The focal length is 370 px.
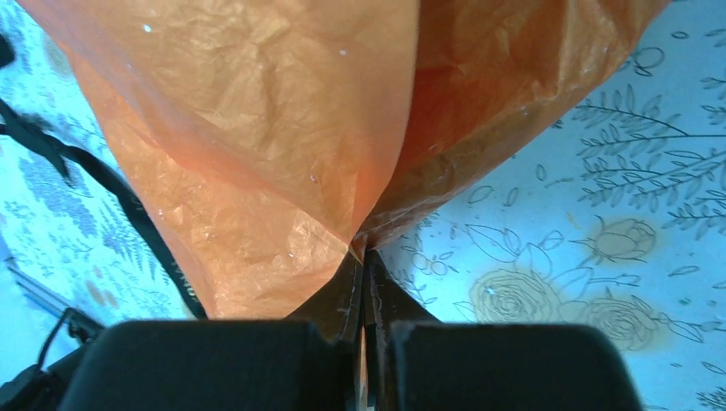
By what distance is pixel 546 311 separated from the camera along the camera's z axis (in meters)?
0.17

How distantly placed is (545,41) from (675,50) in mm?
42

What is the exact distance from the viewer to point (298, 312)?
0.08 m

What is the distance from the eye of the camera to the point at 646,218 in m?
0.13

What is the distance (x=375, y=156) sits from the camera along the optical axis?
0.13m

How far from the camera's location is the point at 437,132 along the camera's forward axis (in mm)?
126

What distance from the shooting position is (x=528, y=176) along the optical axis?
14.6 centimetres

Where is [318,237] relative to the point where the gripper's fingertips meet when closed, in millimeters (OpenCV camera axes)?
(-21, -6, 14)

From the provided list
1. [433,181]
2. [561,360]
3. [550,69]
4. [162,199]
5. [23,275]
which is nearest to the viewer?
[561,360]

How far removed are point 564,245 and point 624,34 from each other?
0.262 ft

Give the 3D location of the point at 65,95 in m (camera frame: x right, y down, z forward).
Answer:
(-0.248, -0.094, 0.301)

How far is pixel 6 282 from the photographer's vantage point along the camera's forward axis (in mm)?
632

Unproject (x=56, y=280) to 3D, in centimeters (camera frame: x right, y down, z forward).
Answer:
(-44.2, 10.1, 52.3)

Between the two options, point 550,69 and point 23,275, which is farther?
point 23,275

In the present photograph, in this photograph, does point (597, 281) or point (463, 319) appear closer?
point (597, 281)

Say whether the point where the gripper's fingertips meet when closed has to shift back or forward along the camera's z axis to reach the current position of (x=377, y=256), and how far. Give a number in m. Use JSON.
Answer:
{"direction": "back", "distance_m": 0.019}

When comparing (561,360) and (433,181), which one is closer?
(561,360)

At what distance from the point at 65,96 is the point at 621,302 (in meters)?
0.41

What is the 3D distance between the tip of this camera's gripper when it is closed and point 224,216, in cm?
7.6

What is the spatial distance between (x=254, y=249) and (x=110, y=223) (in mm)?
264

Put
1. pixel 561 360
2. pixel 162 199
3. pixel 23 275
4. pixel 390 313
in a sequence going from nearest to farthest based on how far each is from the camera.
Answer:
pixel 561 360 → pixel 390 313 → pixel 162 199 → pixel 23 275

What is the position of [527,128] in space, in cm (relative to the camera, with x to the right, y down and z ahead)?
(5.1, -2.6, 11.6)

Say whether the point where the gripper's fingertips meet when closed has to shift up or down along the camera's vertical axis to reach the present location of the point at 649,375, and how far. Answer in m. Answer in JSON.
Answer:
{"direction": "down", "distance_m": 0.051}

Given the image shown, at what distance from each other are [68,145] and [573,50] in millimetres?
391

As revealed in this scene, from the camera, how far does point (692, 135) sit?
11.7cm

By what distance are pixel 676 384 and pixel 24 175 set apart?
59.8 centimetres

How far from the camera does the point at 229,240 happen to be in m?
0.18
